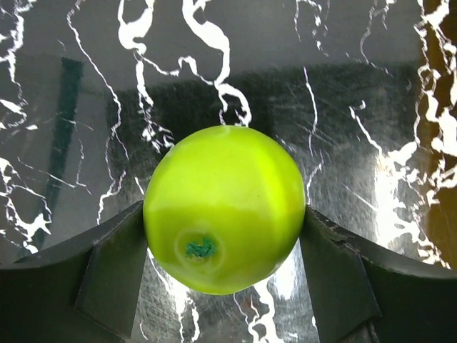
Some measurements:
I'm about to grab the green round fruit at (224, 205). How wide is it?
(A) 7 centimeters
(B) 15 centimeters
A
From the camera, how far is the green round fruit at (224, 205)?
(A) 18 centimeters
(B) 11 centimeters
B
